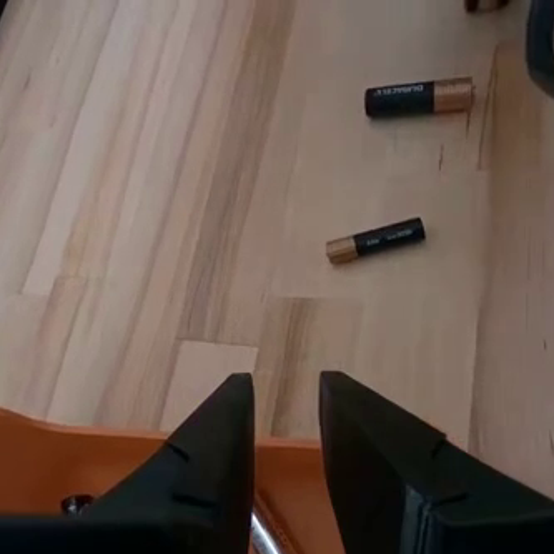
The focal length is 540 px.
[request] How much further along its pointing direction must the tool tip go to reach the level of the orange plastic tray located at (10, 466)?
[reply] 3.6 inches
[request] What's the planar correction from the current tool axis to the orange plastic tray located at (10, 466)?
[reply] left 4.0 inches and down 3.3 inches
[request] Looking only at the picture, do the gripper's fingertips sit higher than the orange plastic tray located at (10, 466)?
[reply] yes
